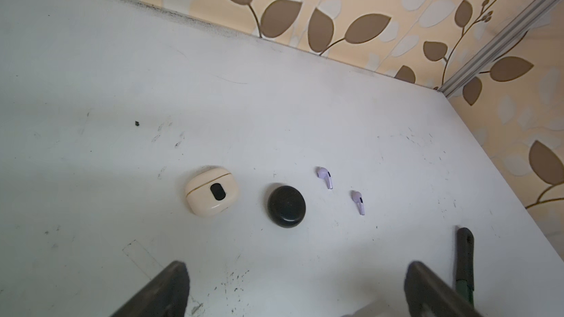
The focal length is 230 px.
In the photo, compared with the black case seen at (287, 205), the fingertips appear lower.
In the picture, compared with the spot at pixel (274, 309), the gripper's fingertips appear higher.
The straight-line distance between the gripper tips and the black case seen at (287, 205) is 7.3 in.
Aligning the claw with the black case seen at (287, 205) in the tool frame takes 0.4 in to the left and 3.9 in down.
